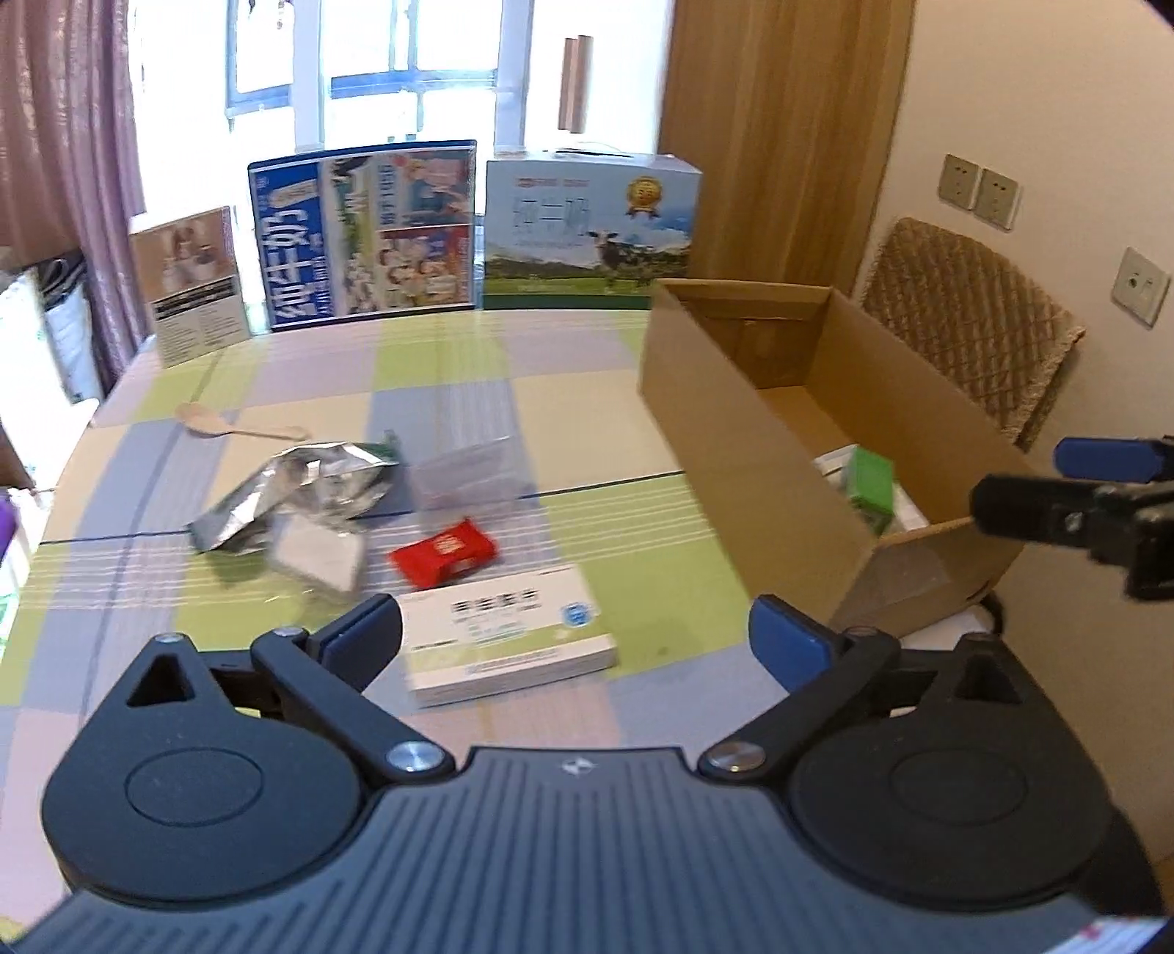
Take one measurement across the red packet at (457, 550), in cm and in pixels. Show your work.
True span ≈ 6.4 cm
Endpoints: (402, 574), (488, 537)
Span in pixels = √((488 − 402)² + (574 − 537)²) = 94 px
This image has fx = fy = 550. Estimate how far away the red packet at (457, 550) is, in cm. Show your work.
Depth = focal length × true span ÷ span in pixels = 550 × 6.4 ÷ 94 = 37.4 cm
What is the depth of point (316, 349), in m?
0.573
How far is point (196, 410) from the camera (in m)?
0.471
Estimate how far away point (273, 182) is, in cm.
47.5
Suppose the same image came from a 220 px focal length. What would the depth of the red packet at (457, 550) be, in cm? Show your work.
Depth = focal length × true span ÷ span in pixels = 220 × 6.4 ÷ 94 = 15.0 cm
